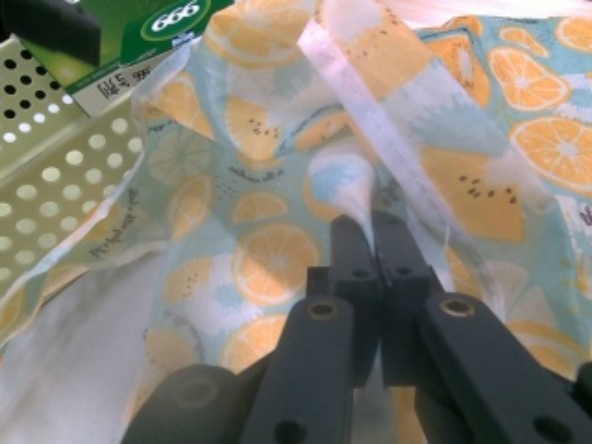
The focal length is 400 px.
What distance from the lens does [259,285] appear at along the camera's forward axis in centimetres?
21.9

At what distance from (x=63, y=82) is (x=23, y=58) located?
0.04m

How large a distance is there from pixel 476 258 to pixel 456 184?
0.03m

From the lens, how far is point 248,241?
0.23m

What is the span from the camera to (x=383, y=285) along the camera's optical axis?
0.268ft

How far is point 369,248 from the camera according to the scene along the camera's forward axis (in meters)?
0.09

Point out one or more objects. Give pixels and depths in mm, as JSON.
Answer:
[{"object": "basket", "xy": [21, 174], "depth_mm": 221}, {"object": "box", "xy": [154, 32], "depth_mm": 280}, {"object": "cloth bag", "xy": [530, 139], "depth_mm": 201}]

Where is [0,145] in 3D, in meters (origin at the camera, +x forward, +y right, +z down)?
(0.384, -0.265, -0.069)

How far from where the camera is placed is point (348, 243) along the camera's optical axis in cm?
9.5

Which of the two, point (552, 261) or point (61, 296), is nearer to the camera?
point (552, 261)

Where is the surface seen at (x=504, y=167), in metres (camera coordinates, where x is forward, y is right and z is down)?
(0.127, 0.068, -0.018)

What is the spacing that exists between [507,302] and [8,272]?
265 mm

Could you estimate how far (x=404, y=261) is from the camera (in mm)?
85

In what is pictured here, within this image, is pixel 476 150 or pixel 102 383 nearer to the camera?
pixel 476 150

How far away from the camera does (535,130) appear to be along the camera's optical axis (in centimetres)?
20.4

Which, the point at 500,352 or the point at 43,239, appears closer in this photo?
the point at 500,352

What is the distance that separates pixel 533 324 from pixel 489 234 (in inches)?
1.37

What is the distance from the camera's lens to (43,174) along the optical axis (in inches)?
8.96
